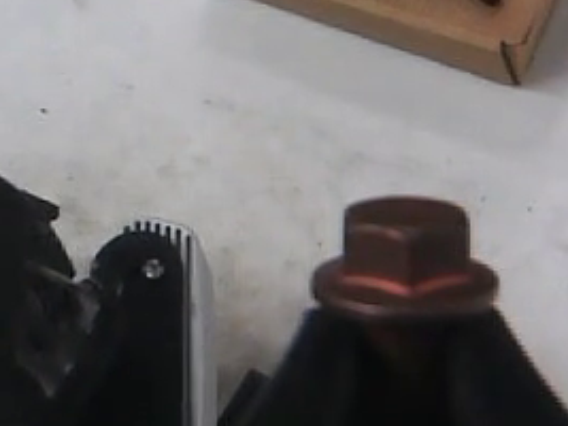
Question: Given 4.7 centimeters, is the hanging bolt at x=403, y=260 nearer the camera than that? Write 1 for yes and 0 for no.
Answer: 0

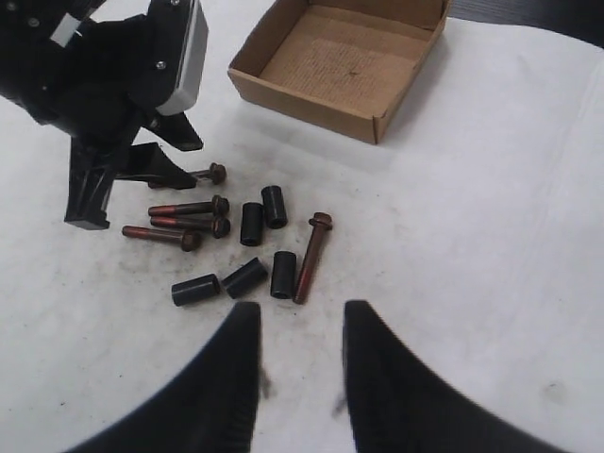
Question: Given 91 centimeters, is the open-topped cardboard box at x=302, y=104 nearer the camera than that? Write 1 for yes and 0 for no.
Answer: 1

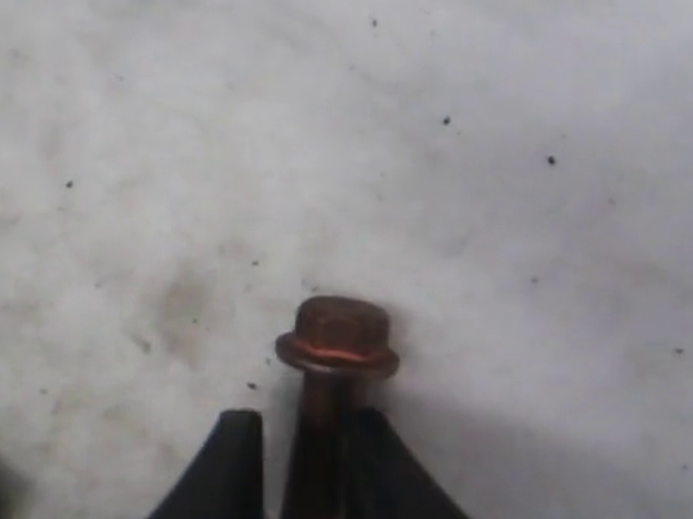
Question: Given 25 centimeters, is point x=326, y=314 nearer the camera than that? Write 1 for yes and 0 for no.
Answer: 1

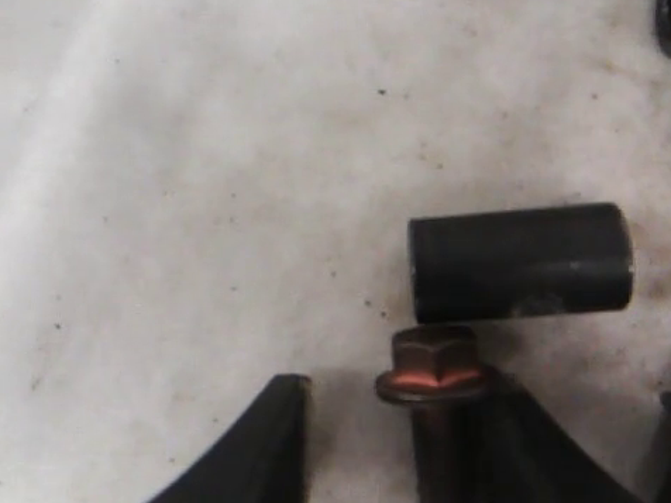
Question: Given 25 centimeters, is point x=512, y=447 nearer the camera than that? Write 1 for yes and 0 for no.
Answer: 1

